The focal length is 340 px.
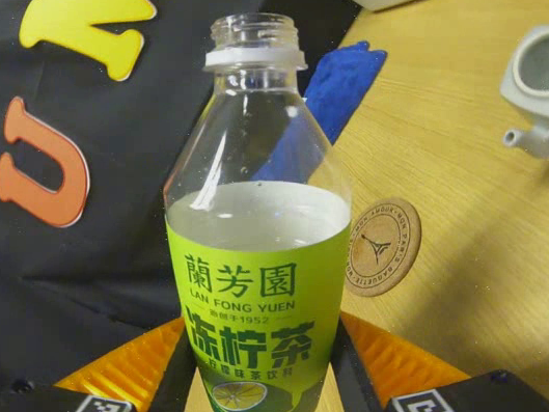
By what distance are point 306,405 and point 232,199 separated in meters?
0.106

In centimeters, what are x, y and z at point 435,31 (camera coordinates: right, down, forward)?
(18.4, -21.6, 29.1)

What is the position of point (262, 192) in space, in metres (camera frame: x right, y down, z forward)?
(-0.003, -0.004, 0.085)

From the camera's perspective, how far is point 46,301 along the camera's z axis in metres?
0.694

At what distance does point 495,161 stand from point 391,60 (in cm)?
24.1

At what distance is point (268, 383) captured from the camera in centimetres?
10.2

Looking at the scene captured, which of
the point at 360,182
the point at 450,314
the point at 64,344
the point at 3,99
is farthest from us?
the point at 64,344

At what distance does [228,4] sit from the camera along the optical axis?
0.456 metres

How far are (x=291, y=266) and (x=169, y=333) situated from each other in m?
0.069

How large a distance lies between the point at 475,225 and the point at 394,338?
121 millimetres

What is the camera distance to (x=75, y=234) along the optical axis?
26.20 inches

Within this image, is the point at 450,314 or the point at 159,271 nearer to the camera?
the point at 450,314

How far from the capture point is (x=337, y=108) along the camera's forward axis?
0.440 m

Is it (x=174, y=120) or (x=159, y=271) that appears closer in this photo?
(x=174, y=120)

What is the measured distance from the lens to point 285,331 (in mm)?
94

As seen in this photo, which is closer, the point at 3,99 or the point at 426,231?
the point at 426,231

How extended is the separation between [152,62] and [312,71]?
28.8cm

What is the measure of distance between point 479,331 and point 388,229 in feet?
0.412

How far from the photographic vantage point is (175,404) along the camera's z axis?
0.089m

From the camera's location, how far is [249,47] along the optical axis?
85 millimetres

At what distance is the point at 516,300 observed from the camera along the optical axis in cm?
14.0

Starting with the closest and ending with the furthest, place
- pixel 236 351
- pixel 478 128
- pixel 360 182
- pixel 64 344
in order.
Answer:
pixel 236 351, pixel 478 128, pixel 360 182, pixel 64 344

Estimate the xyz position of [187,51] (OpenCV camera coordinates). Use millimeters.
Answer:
(-148, -300, 498)
